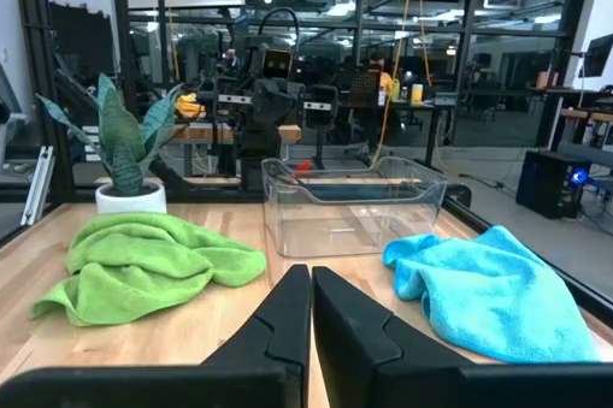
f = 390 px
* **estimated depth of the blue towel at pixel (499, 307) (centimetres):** 40.5
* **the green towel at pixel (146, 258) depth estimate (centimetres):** 43.7
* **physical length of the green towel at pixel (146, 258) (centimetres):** 22.6
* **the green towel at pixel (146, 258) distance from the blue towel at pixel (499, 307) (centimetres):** 38.2
